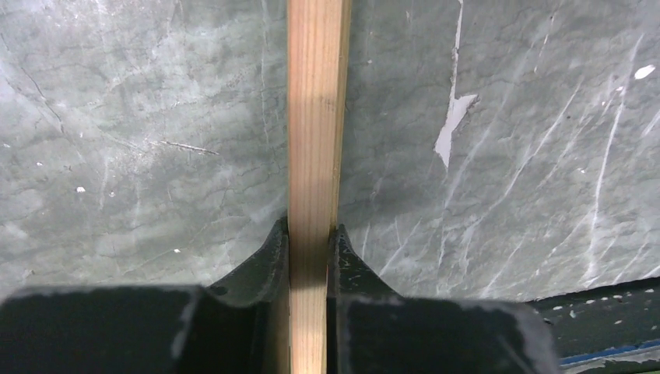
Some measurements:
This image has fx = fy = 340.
> Say the depth of the point at 350,149.
That's 0.138 m.
> Which is farther out, the point at 374,96 or the point at 652,181?
That would be the point at 652,181.
> Would you say the point at 149,166 or the point at 451,171 is farther from the camera?
I think the point at 451,171.
